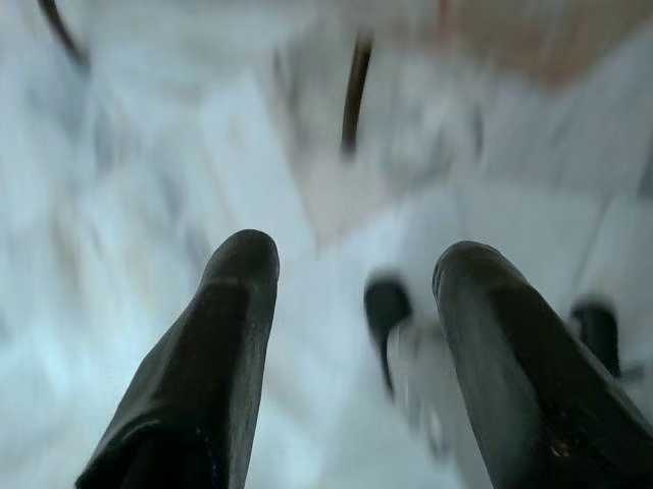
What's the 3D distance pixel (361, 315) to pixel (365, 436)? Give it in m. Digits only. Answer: 0.183
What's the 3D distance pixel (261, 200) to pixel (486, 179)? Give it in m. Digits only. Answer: 0.347
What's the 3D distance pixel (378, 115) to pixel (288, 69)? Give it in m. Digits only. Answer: 0.161
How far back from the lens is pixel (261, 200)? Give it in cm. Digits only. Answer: 64.7
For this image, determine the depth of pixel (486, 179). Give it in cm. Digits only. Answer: 62.8
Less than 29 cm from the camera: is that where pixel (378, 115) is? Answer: no
